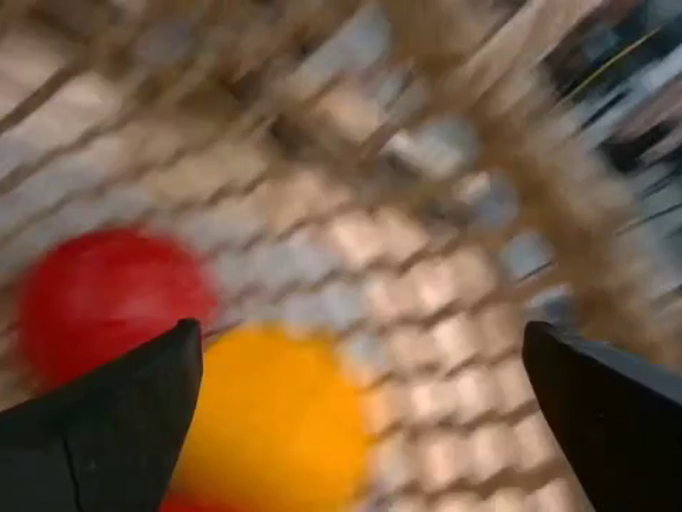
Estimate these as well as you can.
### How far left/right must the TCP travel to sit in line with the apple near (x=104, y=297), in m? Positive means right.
-0.096

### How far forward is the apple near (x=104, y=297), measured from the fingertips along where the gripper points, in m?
0.061

